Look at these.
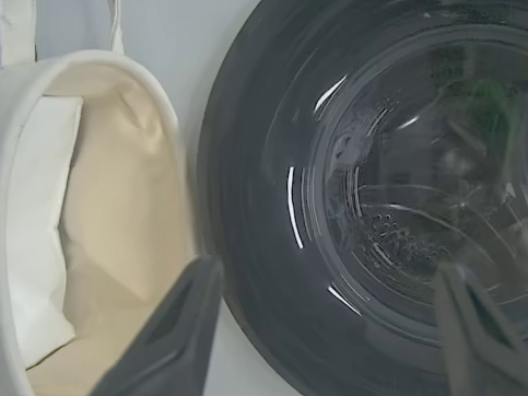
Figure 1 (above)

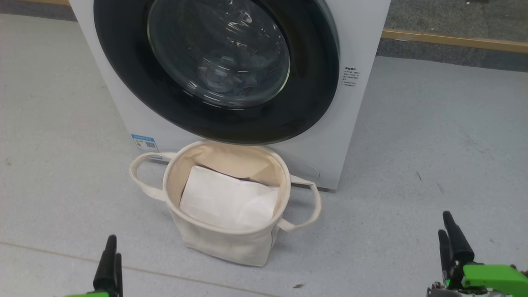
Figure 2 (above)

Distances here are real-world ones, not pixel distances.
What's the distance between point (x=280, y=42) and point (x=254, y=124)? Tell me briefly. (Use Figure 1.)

approx 7.3 cm

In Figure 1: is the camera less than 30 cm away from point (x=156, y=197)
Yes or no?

no

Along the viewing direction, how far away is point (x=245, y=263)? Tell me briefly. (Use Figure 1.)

Looks like 48.9 cm.

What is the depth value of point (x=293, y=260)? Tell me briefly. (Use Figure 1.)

About 50.3 cm from the camera.

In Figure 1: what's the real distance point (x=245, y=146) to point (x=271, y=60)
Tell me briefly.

Close to 7.7 cm.

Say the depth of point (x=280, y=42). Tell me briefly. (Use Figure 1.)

46.6 cm.

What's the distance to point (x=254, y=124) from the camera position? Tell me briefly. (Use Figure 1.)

Close to 48.2 cm.

